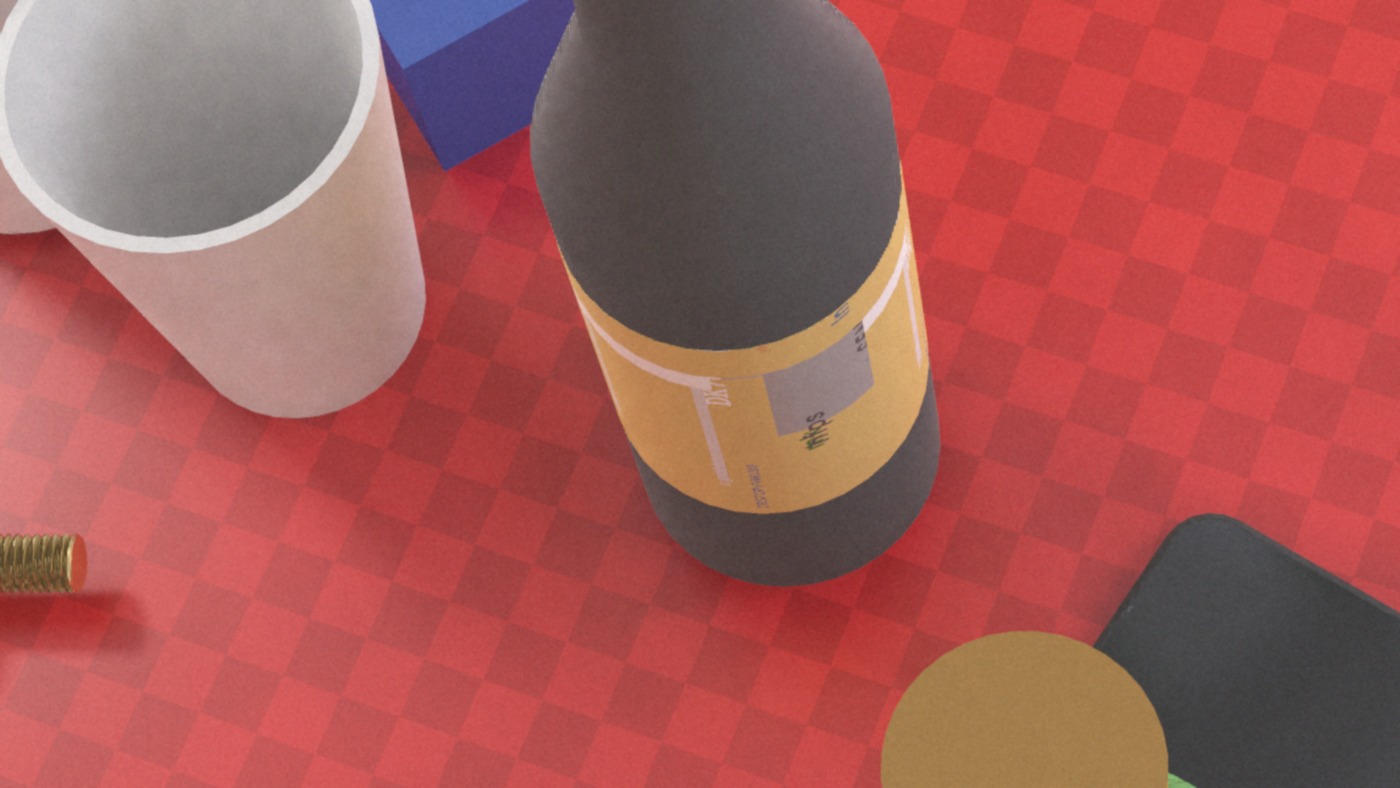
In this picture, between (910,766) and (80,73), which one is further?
(80,73)

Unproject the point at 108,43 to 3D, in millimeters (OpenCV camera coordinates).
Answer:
(-112, -66, 690)

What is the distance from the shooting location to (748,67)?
1.821ft

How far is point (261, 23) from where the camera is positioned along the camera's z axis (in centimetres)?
69.9

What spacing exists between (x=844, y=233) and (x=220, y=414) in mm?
198

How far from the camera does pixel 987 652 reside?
386mm

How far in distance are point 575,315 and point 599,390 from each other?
18 millimetres

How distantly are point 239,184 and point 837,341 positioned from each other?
176mm

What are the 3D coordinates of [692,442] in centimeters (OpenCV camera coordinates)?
(-0.1, 0.9, 65.0)

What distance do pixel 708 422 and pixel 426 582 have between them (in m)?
0.106

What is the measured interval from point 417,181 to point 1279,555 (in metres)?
0.196

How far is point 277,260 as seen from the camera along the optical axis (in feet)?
2.159

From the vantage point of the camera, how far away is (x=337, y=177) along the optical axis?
2.128 ft

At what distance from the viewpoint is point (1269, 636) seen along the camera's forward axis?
2.260 ft

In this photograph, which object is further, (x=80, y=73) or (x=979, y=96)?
(x=979, y=96)

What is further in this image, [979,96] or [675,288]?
[979,96]

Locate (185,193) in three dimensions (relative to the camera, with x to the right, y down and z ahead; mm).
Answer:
(-104, -40, 735)

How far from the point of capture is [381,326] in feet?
2.353

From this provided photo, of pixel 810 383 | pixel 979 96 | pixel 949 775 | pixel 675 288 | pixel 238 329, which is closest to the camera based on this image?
pixel 949 775

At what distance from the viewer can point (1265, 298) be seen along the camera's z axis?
725 millimetres

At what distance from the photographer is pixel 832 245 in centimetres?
58.8

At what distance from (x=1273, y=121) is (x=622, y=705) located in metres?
0.178

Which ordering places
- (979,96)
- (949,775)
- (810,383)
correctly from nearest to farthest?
(949,775), (810,383), (979,96)
